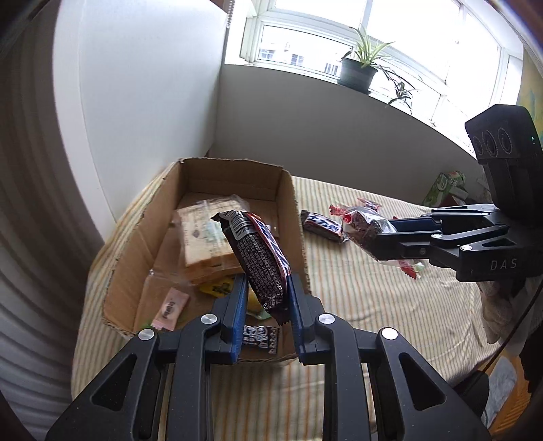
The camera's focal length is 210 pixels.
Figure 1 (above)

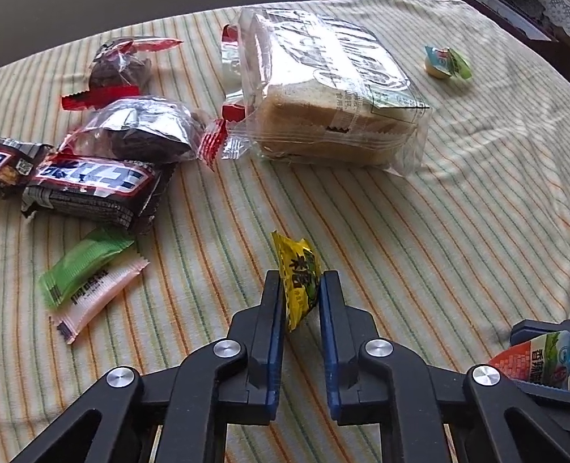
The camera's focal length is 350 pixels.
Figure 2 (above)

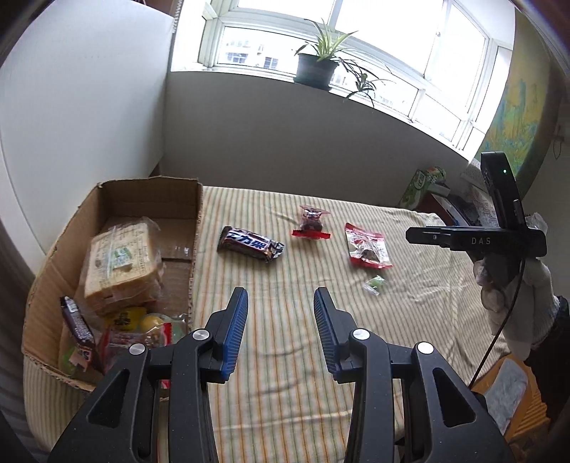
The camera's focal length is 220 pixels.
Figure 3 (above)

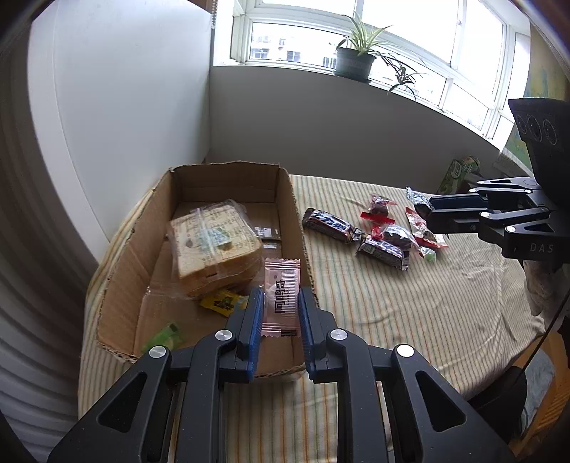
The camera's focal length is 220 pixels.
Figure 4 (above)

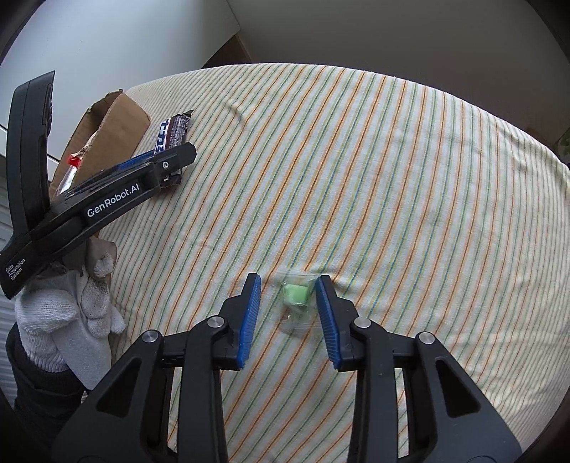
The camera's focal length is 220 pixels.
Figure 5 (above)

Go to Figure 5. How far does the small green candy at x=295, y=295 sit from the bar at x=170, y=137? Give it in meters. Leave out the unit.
0.200
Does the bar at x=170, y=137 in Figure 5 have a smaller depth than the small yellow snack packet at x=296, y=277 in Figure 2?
No
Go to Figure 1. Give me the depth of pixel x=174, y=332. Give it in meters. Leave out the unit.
0.073
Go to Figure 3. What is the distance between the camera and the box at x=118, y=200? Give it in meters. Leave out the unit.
0.256
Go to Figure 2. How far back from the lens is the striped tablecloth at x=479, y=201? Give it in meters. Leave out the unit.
0.174
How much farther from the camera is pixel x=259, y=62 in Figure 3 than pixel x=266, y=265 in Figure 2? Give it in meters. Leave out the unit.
0.952
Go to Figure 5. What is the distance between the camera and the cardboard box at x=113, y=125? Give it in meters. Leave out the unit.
0.192
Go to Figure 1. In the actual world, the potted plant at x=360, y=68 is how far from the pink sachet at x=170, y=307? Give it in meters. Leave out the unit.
0.872
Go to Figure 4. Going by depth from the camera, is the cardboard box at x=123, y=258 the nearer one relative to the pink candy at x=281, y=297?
No
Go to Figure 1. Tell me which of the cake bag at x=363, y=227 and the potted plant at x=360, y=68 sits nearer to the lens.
cake bag
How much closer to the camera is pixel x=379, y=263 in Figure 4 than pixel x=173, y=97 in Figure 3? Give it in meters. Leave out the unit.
0.286
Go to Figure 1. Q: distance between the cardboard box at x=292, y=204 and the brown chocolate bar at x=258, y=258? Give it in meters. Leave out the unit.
0.155
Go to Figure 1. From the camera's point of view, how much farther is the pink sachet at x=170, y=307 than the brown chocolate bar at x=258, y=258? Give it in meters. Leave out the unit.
0.066
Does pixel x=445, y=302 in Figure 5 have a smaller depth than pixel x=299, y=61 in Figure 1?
Yes
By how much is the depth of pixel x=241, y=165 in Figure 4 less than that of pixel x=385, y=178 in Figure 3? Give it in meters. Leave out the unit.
0.622
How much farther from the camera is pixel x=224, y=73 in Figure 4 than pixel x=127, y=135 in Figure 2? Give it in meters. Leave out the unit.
0.423
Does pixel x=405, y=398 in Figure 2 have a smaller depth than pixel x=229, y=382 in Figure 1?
Yes
